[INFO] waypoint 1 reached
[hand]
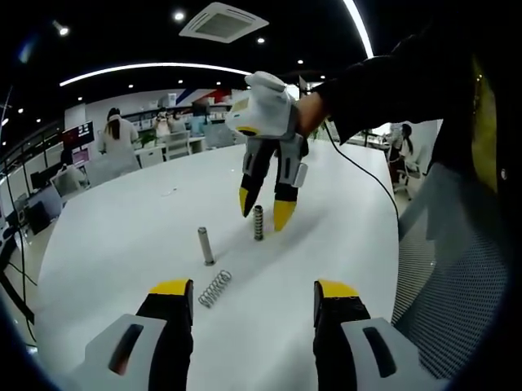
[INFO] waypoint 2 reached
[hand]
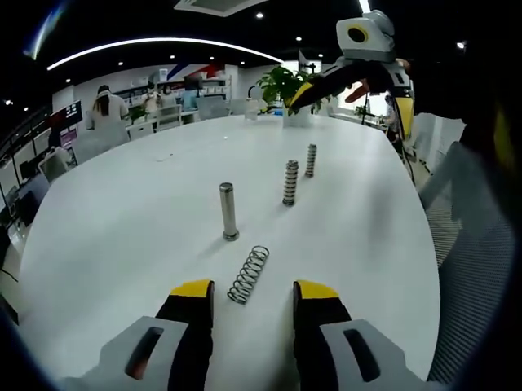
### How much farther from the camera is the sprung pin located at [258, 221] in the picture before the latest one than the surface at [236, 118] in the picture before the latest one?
The sprung pin located at [258, 221] in the picture before the latest one is 8.2 centimeters farther back.

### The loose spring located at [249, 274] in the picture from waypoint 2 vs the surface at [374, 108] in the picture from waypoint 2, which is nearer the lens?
Closer: the loose spring located at [249, 274] in the picture from waypoint 2

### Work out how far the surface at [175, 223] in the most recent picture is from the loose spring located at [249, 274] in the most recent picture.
approx 11.2 centimeters

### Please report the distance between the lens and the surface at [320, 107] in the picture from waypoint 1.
Around 21.3 centimeters.

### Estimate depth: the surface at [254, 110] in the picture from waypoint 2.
Around 92.1 centimeters.

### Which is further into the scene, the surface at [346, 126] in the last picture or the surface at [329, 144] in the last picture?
Probably the surface at [346, 126] in the last picture.

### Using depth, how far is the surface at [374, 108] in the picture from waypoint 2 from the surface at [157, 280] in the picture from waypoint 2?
My estimate is 426.0 centimeters.

